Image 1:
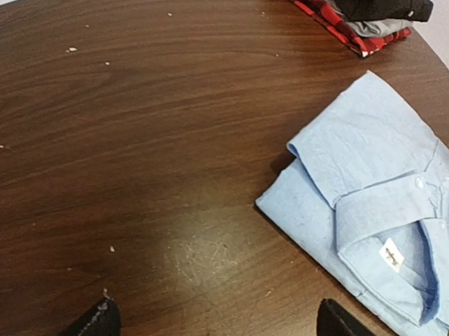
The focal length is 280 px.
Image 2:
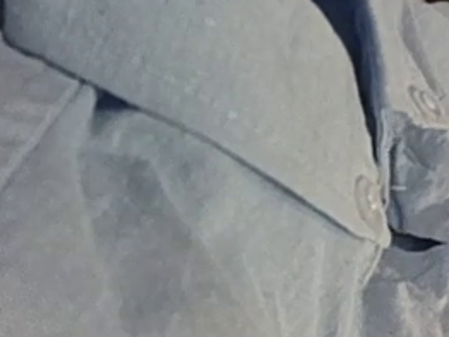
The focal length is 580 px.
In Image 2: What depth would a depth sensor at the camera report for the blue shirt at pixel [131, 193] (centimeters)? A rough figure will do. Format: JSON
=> {"value_cm": 10}
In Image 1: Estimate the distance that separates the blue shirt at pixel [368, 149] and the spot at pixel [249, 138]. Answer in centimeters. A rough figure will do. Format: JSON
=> {"value_cm": 12}
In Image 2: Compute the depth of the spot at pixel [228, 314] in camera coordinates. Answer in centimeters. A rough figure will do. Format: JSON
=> {"value_cm": 11}
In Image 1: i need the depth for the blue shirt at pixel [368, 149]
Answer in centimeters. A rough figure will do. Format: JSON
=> {"value_cm": 25}
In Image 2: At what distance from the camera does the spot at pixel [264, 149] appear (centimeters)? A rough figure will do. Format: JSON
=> {"value_cm": 12}
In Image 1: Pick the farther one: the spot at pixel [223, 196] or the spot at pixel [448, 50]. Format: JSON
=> {"value": "spot at pixel [448, 50]"}
